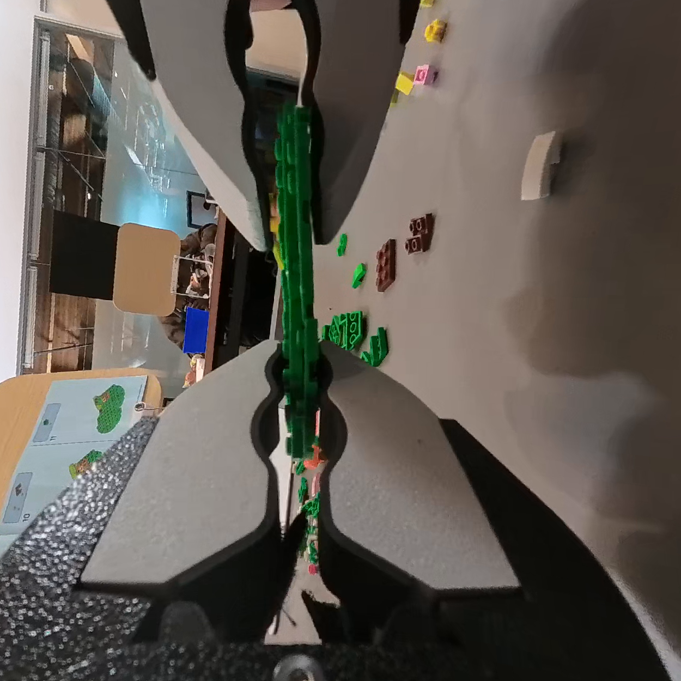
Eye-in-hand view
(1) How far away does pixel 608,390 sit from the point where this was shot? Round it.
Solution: Around 11 cm
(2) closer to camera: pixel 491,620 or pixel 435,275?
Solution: Pixel 491,620
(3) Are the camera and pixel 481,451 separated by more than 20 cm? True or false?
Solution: False
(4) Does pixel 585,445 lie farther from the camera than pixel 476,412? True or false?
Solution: False
